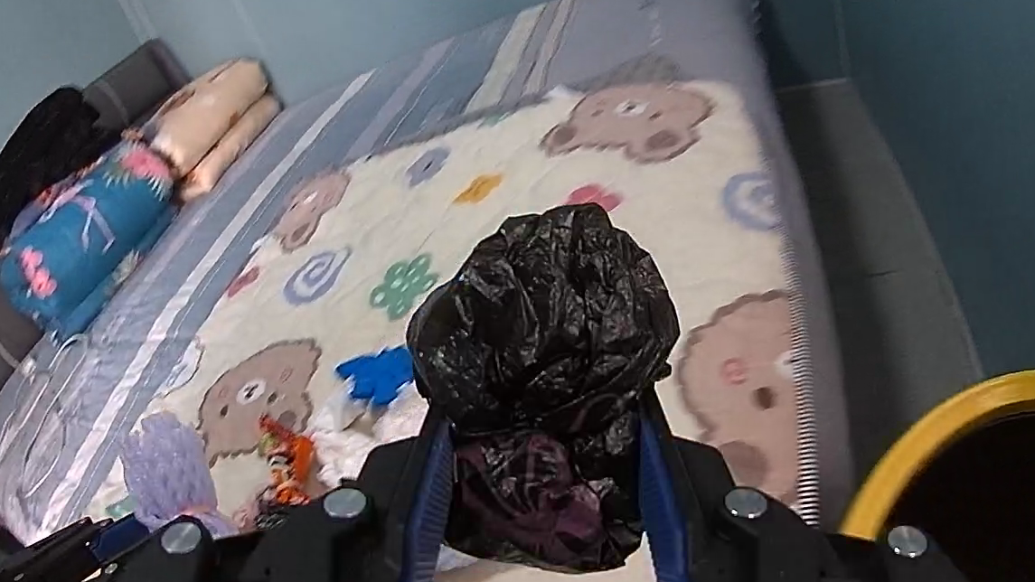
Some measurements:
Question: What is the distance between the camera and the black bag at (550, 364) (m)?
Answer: 0.109 m.

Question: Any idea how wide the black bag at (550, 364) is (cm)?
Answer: 5.3 cm.

